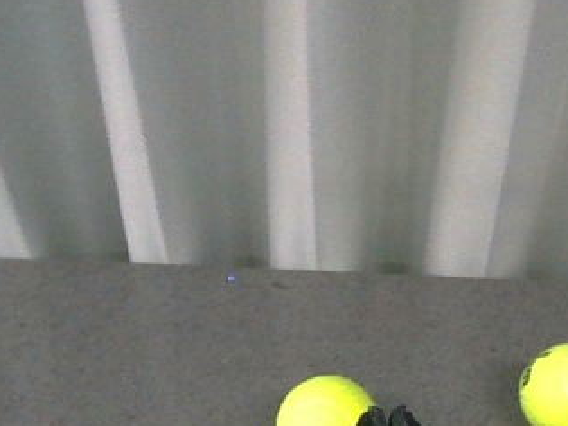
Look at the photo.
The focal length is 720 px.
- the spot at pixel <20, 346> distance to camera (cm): 58
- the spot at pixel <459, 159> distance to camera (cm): 60
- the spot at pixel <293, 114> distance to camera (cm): 59
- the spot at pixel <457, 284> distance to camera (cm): 66
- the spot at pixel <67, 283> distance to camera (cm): 66
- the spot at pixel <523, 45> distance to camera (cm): 55
